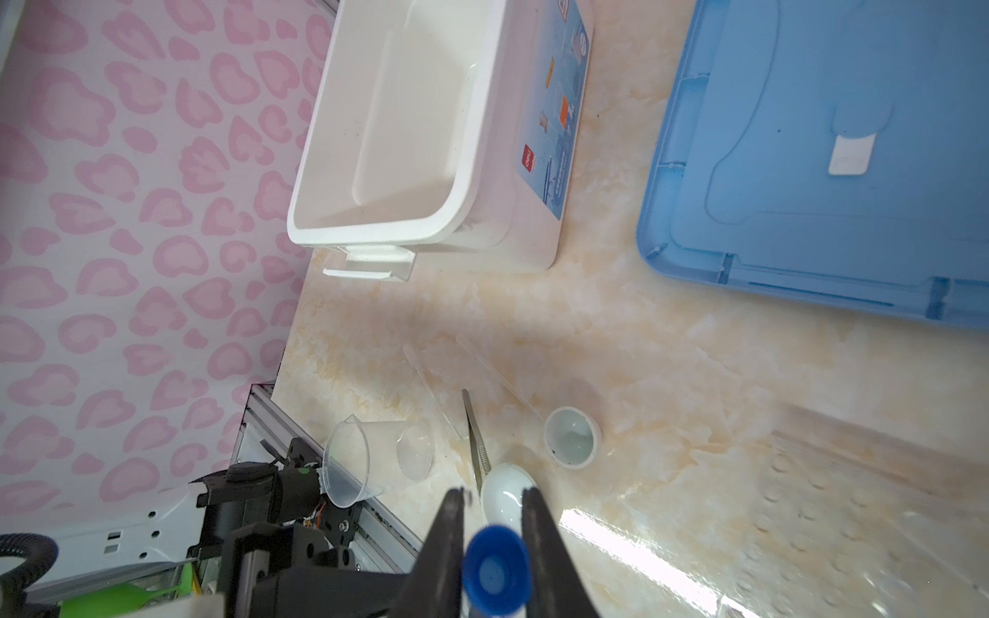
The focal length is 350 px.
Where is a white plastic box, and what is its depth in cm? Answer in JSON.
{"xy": [417, 181], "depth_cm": 44.2}
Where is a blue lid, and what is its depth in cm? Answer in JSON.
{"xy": [819, 189], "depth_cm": 23.8}
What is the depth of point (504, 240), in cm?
27.1
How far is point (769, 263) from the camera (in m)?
0.247
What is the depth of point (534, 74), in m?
0.269
